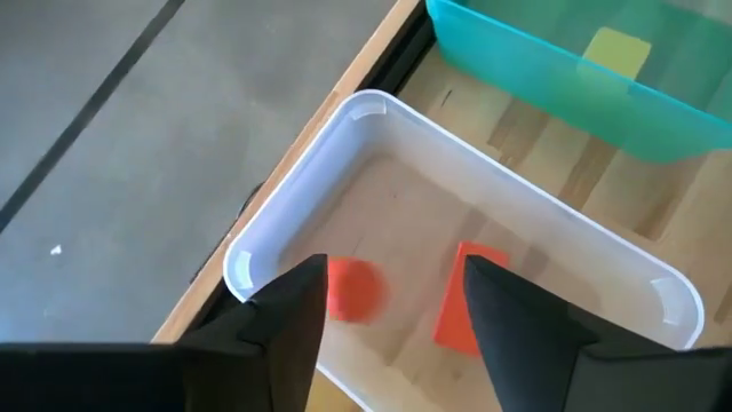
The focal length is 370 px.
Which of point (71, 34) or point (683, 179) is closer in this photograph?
point (683, 179)

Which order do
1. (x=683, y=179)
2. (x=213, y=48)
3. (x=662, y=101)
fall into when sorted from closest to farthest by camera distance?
1. (x=662, y=101)
2. (x=683, y=179)
3. (x=213, y=48)

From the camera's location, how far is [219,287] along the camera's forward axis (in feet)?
0.76

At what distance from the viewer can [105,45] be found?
3.588 feet

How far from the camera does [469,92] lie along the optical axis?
9.87 inches

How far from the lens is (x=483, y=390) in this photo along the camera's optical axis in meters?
0.21

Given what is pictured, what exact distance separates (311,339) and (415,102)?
0.675ft

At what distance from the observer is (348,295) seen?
23.3 centimetres

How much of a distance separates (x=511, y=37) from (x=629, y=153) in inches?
4.22

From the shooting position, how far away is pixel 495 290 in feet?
0.28

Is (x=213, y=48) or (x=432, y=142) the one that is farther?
(x=213, y=48)

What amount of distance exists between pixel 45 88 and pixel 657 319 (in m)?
1.49

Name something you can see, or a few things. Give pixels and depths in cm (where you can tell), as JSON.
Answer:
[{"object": "round red block", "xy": [356, 285], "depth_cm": 23.3}, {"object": "red bar", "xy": [464, 318]}, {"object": "yellow-green block", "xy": [619, 52], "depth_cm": 20.7}]

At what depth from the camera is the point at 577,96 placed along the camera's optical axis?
20.5cm

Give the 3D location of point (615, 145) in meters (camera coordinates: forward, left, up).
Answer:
(0.226, -0.152, 0.039)

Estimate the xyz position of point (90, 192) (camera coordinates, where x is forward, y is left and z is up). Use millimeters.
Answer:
(977, 740, 45)

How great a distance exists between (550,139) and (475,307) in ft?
0.58

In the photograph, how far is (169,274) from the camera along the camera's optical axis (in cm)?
88.4
